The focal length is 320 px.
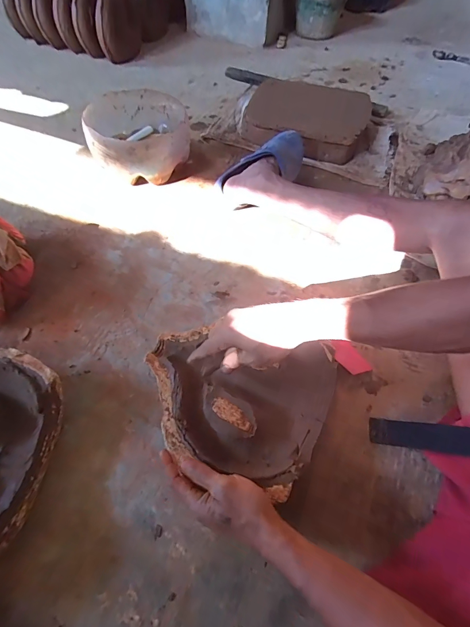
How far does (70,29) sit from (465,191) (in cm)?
134.5

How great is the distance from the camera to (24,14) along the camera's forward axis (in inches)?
43.76

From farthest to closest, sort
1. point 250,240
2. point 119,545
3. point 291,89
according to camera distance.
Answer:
point 291,89 → point 250,240 → point 119,545

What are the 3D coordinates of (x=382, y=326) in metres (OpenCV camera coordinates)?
(0.158, 0.014, 0.342)

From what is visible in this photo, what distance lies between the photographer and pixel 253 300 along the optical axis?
2.014 ft

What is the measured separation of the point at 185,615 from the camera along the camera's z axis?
0.366 m

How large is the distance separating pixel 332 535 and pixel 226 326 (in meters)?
0.311

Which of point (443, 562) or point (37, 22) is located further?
point (37, 22)

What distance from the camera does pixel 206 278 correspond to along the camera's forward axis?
637 millimetres

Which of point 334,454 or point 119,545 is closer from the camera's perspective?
point 119,545

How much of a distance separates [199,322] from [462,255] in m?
0.431

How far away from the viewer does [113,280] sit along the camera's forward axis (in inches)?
24.73

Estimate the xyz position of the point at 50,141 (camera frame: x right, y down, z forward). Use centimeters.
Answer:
(-50.6, -47.3, 87.5)

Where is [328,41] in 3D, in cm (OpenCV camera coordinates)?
(38.2, -110.4, 129.4)

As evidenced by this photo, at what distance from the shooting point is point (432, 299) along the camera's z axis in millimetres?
324

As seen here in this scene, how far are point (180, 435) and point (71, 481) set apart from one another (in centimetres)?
16.6

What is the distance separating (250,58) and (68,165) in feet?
2.750

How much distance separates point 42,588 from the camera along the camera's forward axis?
1.224 feet

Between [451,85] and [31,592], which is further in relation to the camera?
[451,85]

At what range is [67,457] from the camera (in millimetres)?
453

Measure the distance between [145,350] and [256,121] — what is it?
66.0cm

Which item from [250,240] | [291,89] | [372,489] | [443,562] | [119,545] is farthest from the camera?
[291,89]

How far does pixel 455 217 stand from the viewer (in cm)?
48.4
